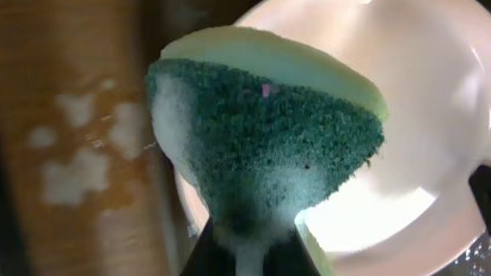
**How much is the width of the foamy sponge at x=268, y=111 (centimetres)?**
Something like 4.1 centimetres.

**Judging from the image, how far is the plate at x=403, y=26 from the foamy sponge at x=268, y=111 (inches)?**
Straight line: 6.0 inches.

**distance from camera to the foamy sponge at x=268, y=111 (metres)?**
0.073 metres, roughly.

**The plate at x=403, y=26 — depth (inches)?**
I'd estimate 7.9 inches.

